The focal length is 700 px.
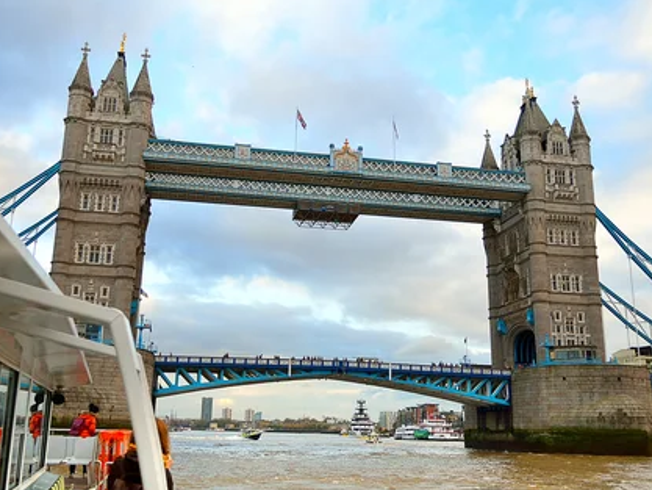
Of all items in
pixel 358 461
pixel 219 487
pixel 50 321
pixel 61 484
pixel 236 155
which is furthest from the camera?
pixel 236 155

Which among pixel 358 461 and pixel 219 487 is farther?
pixel 358 461

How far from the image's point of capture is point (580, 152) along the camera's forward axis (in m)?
49.1

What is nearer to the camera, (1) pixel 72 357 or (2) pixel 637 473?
(1) pixel 72 357

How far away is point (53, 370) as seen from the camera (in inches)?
307

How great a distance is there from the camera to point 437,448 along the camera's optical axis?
209 feet

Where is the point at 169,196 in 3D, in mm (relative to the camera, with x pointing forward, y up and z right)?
(44356, 3102, -10000)

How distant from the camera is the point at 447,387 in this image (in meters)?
45.5

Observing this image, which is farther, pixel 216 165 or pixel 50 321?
pixel 216 165

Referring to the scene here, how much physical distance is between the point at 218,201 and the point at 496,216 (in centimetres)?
2053

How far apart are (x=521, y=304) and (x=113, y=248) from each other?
26878 mm

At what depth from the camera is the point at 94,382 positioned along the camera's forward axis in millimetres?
36771

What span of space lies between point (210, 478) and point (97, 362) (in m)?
16.8

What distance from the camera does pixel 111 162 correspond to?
4175 cm

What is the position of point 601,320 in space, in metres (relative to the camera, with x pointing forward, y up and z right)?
(45.40, -4.83, 17.71)

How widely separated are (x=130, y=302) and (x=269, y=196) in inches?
426

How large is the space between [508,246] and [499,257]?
1964 mm

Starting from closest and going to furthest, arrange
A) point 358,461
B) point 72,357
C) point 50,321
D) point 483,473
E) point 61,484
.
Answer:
1. point 50,321
2. point 72,357
3. point 61,484
4. point 483,473
5. point 358,461

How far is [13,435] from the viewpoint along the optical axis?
6.38 meters

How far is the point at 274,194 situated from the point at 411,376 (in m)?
14.9

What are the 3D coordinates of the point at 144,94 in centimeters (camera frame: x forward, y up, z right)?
(4333, 938, -1134)

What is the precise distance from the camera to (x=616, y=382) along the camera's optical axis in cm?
4169

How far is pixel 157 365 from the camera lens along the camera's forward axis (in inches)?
1668
